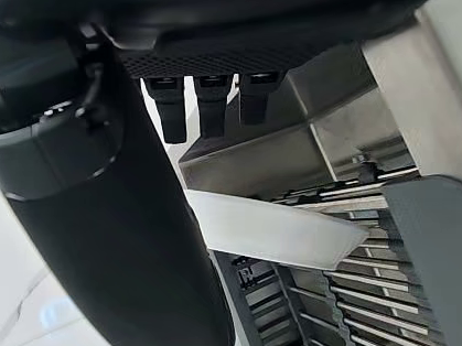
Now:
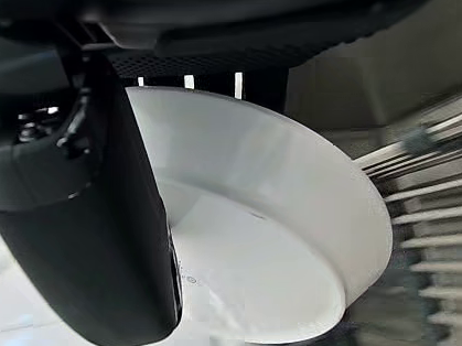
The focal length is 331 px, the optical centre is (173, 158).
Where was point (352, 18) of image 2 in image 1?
on the gripper
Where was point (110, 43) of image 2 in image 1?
on the gripper
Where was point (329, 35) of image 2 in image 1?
on the gripper
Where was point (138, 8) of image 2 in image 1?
on the gripper
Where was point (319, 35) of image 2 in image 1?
on the gripper
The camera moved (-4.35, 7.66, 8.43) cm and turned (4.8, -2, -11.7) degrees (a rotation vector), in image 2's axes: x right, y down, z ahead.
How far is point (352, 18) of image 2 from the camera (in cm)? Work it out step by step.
In image 1: it moves with the camera, so can't triangulate
Depth by eye ≈ 5.0 cm
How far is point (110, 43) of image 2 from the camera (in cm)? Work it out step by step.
In image 1: it moves with the camera, so can't triangulate
Depth by eye ≈ 5.8 cm
